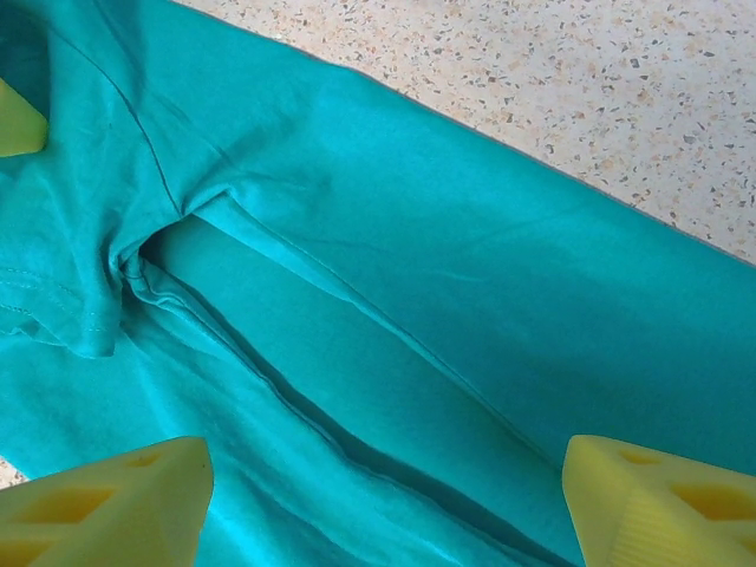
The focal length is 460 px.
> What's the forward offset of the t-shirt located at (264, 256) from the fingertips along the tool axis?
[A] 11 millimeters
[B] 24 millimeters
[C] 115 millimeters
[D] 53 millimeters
[C]
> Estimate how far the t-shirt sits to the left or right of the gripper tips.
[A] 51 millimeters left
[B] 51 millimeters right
[A]
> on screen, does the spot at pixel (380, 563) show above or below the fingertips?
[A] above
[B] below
[B]
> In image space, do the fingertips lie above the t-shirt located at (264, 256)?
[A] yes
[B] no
[B]
